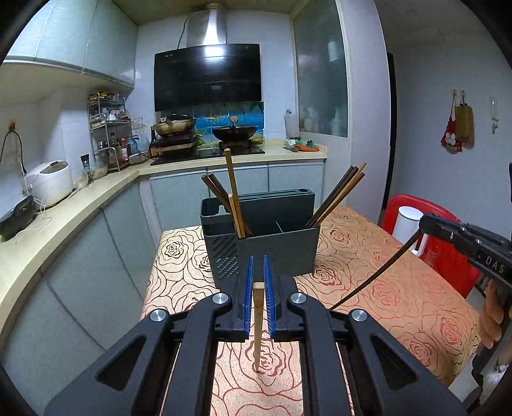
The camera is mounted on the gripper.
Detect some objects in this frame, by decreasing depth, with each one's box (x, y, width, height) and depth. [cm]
- black gas stove: [151, 142, 114, 24]; 123.3 cm
- black television: [154, 44, 107, 67]; 123.2 cm
- black wok: [212, 125, 45, 17]; 119.0 cm
- white pitcher: [392, 206, 36, 51]; 64.9 cm
- dark green utensil holder: [201, 189, 119, 99]; 37.2 cm

